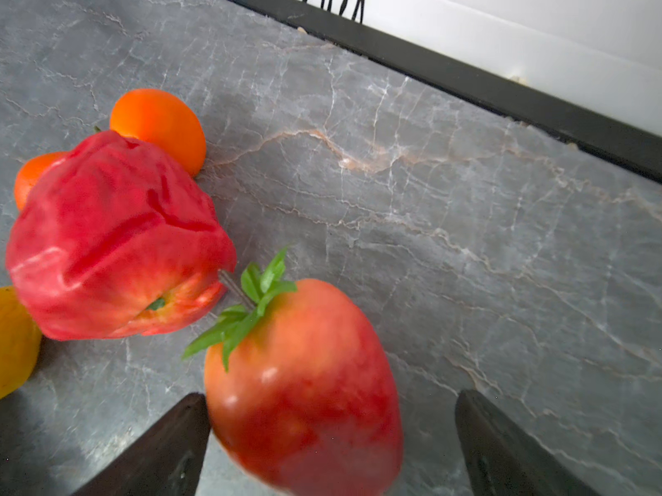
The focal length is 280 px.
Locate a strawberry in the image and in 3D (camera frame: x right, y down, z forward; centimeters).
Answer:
(300, 344), at (-0.9, 2.7, 8.4)

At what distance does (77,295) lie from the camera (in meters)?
0.083

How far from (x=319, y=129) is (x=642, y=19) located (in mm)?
149

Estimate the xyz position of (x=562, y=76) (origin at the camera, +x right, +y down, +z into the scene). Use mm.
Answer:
(126, -87, 150)

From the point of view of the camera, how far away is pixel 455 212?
131 mm

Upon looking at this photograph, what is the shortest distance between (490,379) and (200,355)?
12.8 cm

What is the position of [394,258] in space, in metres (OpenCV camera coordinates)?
(0.030, 0.005, 0.130)

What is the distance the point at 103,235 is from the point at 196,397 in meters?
0.055

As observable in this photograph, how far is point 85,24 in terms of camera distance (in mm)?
226

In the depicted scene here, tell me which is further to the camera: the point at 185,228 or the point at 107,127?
the point at 107,127

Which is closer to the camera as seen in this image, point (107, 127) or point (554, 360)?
point (554, 360)

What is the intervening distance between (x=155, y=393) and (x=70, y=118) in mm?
193

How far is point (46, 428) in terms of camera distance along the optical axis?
13.6cm

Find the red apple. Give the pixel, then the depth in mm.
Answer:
[115,241], 86 mm

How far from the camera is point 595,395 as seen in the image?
103mm

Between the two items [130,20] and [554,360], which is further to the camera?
[130,20]

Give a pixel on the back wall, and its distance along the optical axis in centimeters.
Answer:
(588,65), 14.0 centimeters

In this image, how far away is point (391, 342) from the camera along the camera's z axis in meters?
0.120

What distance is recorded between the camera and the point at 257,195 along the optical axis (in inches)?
6.00

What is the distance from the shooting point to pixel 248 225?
5.83 inches
